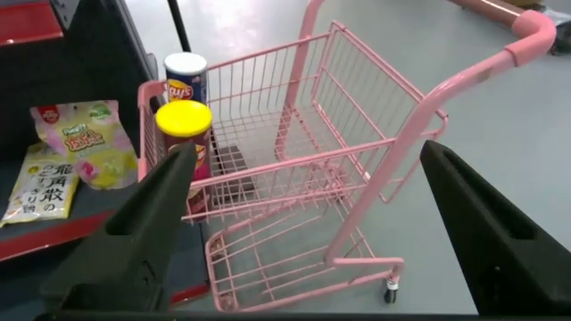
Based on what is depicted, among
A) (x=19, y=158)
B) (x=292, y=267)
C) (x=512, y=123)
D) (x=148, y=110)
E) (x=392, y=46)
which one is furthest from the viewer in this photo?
(x=392, y=46)

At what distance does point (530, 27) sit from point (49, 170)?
96.1cm

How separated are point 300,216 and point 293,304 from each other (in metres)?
0.34

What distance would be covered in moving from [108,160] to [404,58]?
2.21m

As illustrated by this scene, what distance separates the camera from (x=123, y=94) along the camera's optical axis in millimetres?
774

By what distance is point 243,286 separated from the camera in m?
0.99

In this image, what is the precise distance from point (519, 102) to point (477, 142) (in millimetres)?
538

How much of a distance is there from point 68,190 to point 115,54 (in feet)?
1.10

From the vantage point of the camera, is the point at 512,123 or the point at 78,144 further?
the point at 512,123

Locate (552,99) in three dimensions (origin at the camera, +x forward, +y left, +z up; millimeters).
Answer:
(1861, -1725, 408)

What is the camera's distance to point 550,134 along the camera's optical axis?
165.4 centimetres

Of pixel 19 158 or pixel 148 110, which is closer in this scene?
pixel 148 110

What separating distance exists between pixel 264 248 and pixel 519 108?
71.34 inches

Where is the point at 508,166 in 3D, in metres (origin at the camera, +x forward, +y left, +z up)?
(1.498, -1.164, -0.018)

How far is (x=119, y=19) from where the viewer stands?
65.0 cm

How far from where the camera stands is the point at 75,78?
70.8 cm

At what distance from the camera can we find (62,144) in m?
0.61

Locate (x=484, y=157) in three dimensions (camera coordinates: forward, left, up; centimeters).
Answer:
(153.9, -106.7, 2.9)

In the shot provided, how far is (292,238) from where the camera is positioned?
114.3 centimetres

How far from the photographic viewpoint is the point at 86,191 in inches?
26.76

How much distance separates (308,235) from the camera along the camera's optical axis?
115.0cm

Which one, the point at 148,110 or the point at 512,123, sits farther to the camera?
the point at 512,123

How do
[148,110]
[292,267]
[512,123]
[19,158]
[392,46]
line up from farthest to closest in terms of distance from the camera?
[392,46]
[512,123]
[292,267]
[19,158]
[148,110]
